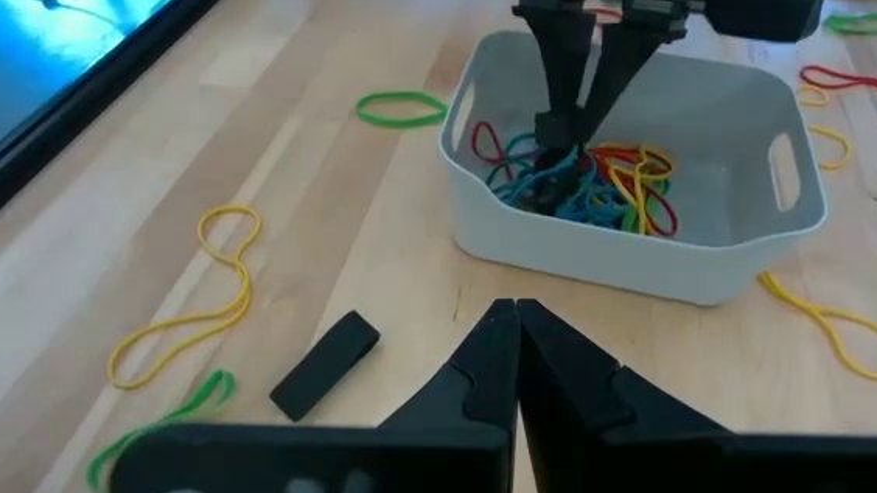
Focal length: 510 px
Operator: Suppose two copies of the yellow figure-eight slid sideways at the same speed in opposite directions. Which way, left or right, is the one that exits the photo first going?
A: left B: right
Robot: A
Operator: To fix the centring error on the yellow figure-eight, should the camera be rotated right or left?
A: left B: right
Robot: A
